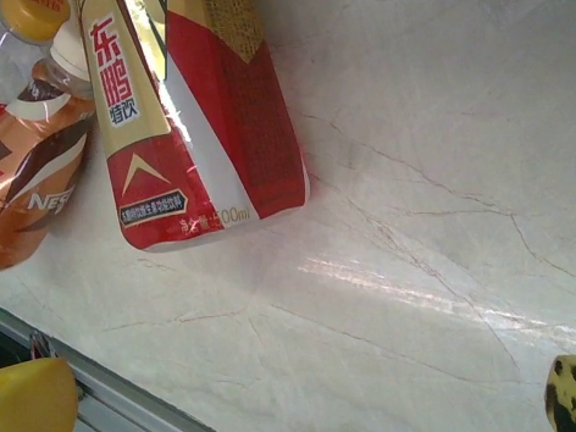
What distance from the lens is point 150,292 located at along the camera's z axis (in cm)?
29.4

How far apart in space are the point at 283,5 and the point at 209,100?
6.7 centimetres

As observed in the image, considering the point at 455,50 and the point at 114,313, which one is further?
the point at 114,313

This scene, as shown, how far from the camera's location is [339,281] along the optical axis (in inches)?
8.36

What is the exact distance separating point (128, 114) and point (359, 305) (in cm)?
12.2

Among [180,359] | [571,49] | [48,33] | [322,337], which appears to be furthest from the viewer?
[180,359]

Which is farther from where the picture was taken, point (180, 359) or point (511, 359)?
point (180, 359)

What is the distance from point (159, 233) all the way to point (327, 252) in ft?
0.250

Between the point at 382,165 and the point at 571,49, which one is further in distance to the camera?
the point at 382,165

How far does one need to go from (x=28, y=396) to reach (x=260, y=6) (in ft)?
0.577

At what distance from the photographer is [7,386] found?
8.0 centimetres

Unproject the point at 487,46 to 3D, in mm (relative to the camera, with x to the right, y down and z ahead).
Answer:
(67, -57, 158)

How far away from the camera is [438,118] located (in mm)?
172

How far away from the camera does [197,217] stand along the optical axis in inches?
6.36

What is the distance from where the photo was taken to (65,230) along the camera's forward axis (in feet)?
1.099

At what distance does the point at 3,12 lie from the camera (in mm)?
243

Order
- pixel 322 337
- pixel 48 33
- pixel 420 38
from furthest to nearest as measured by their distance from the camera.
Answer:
pixel 48 33 > pixel 322 337 > pixel 420 38

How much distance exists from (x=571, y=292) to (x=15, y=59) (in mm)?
285

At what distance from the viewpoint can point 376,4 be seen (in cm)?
17.6

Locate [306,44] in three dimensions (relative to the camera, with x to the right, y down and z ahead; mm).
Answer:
(8, -71, 197)

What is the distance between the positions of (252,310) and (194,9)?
0.482 ft

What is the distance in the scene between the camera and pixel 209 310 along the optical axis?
266 mm

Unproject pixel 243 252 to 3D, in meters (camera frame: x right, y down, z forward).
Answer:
(-0.022, 0.018, 0.242)
